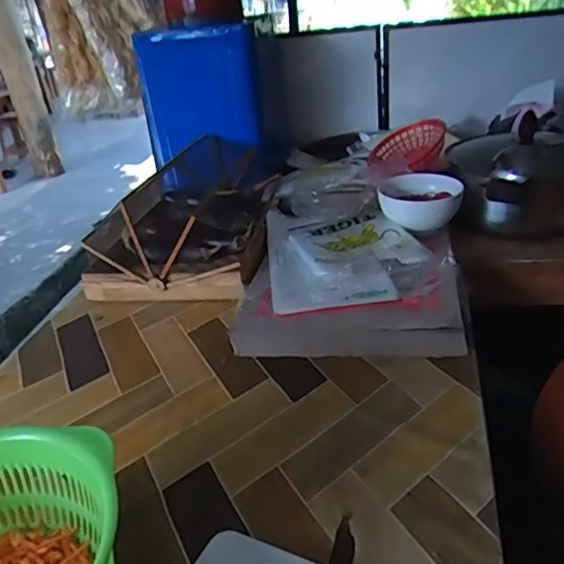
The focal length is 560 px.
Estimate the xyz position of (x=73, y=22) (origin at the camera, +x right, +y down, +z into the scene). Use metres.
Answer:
(-0.515, -0.643, 1.375)

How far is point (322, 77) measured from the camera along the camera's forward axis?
1.361m

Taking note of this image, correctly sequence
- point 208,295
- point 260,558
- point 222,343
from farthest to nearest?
point 208,295 → point 222,343 → point 260,558

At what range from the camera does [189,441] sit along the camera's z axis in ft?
1.878

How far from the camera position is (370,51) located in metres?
1.169

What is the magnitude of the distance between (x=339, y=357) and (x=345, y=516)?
22.1 cm

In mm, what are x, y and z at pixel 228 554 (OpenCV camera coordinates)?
(-42, 217, 442)

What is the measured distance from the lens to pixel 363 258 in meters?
0.766

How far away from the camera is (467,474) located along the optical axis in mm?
493

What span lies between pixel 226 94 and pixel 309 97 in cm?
44.1

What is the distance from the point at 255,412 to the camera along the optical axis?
607 millimetres

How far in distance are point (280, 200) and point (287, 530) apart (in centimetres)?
61.8

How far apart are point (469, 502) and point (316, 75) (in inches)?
45.09

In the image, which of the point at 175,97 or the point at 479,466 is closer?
the point at 479,466

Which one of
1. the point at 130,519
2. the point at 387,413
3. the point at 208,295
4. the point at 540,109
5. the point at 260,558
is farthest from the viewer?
the point at 540,109

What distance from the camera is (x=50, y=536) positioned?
1.422ft

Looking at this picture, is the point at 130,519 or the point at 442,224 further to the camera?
the point at 442,224

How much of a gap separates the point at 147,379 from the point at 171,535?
235 mm

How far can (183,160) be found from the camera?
42.77 inches

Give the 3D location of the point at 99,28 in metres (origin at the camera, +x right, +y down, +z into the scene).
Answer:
(-0.441, -0.614, 1.345)

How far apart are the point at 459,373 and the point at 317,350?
0.165 meters

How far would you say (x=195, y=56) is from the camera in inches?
39.25

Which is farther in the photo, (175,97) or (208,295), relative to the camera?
(175,97)
